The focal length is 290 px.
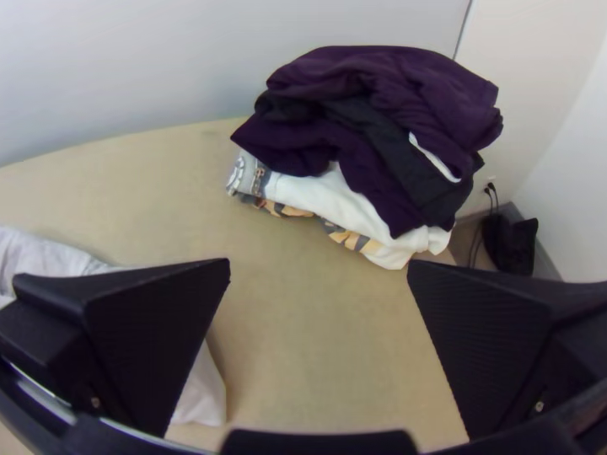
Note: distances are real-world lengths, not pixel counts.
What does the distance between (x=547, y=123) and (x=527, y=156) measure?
202mm

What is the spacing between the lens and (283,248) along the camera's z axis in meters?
0.364

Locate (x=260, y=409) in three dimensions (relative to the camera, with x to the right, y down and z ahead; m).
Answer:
(-0.046, 0.187, 0.252)

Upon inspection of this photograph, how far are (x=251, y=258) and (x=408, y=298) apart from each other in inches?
7.79

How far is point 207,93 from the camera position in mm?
512

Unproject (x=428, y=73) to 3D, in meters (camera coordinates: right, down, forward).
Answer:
(0.122, -0.148, 0.235)

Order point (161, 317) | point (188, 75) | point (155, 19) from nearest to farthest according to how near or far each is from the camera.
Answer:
point (161, 317) → point (155, 19) → point (188, 75)

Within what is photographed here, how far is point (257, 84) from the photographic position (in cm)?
52.8

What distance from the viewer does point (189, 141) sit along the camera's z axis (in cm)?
47.3

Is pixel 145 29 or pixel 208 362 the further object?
pixel 145 29

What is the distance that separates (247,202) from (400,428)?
0.334m

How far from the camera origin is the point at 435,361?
0.284 meters

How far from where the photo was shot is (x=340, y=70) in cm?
25.6

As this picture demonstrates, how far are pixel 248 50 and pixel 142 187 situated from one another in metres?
0.316

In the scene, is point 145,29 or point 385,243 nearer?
point 385,243

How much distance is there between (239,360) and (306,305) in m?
0.099

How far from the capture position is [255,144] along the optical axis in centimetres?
32.6

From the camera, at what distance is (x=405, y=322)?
1.026 feet

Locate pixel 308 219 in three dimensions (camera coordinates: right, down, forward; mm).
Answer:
(7, -11, 391)

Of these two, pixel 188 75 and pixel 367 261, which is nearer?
pixel 367 261

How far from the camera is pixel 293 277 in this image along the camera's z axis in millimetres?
342

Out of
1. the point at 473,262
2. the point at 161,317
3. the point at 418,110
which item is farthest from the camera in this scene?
the point at 473,262

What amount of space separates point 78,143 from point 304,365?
0.632 m
